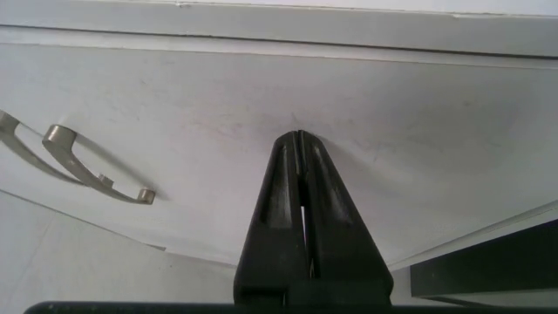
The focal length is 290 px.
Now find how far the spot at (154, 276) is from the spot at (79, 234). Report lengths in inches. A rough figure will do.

Roughly 14 in in a straight line.

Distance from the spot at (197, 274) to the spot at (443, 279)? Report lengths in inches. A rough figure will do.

It's about 28 in.

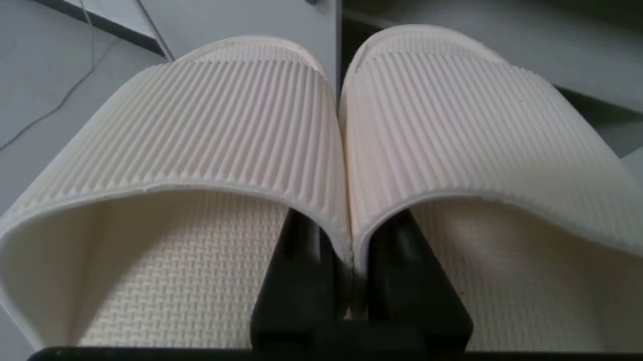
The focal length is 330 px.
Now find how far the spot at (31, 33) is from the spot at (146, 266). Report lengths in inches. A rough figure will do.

Roughly 79 in in a straight line.

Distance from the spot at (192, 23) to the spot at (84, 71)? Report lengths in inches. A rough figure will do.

It's about 54 in.

